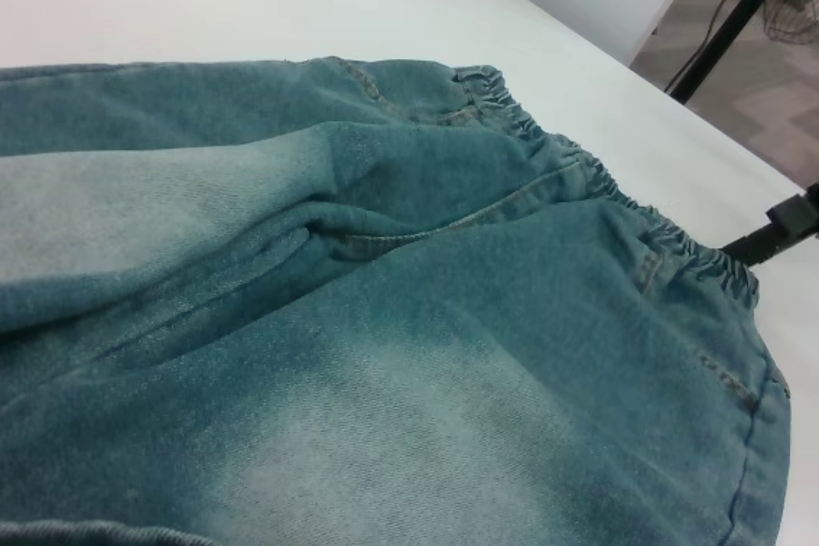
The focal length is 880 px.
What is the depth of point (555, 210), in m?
0.466
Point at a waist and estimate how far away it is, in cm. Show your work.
Position in the image: (588, 178)
Endpoints: (456, 73), (752, 306)
Span in the image = sqrt((752 - 456)^2 + (306 - 73)^2) = 377 px
True span: about 22.0 cm
Depth = focal length * true span / span in the image = 880 * 22.0 / 377 = 51.4 cm
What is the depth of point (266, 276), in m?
0.323
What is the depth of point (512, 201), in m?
0.453
